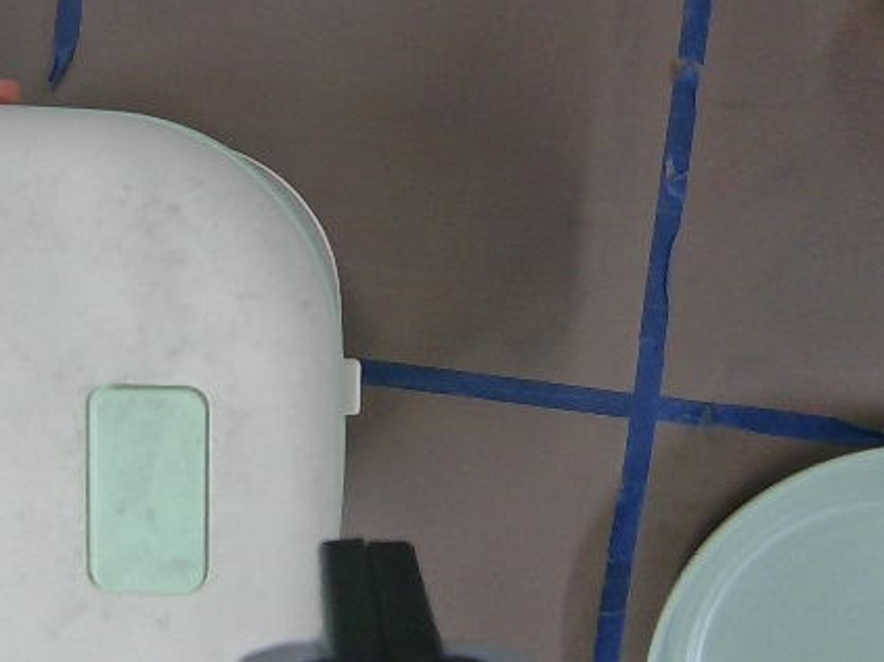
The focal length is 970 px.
Which side should I shove the pale green button at pixel (147, 428) from, left or right, so it slides out of the frame across the more distant side edge?
(A) right (B) left
B
To centre the pale green button at pixel (147, 428), which direction would be productive to pan, left or right?
(A) right (B) left
B
To turn away from the green plate at pixel (813, 616), should the wrist camera pan right or left?
(A) right (B) left
B
